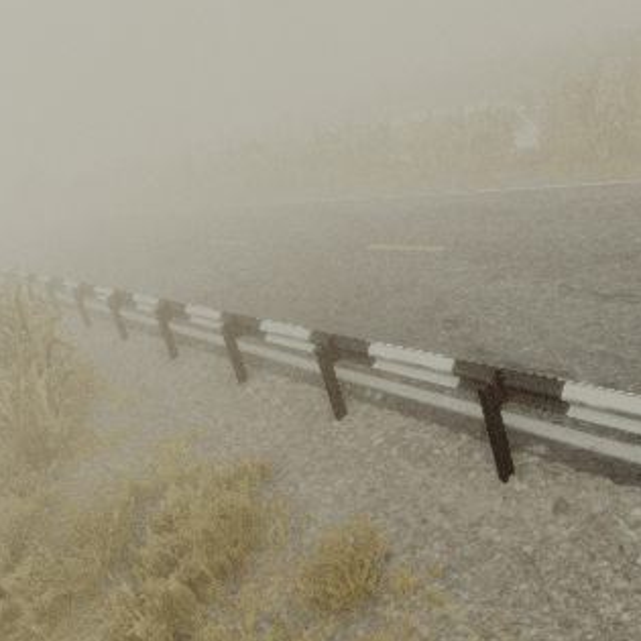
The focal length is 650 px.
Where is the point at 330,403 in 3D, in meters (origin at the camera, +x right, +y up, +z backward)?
(0.07, -0.92, -7.72)

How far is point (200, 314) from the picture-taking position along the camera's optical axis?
9.48 metres

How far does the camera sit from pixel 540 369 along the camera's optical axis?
691cm

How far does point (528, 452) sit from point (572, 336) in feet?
5.96

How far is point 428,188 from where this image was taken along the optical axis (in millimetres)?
16811

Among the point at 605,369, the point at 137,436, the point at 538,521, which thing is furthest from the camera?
the point at 137,436

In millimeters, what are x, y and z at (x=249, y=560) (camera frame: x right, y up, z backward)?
(-639, -1981, -5677)

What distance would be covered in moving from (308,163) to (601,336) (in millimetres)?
17319

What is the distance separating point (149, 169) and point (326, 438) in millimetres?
27442

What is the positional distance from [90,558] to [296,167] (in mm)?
18879

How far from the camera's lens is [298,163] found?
75.8 feet

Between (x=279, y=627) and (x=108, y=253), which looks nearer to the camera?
(x=279, y=627)

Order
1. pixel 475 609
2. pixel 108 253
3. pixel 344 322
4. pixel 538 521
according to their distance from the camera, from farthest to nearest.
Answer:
pixel 108 253 > pixel 344 322 > pixel 538 521 > pixel 475 609

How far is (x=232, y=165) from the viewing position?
24.8 meters

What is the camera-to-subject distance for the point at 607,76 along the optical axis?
1882cm

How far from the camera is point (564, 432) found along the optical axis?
5975 mm

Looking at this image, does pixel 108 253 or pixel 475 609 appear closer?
pixel 475 609

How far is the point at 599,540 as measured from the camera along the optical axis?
16.5ft

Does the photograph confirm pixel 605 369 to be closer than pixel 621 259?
Yes

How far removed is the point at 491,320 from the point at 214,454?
11.9 ft

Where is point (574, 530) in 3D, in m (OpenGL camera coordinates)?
(1.79, -1.47, -5.18)
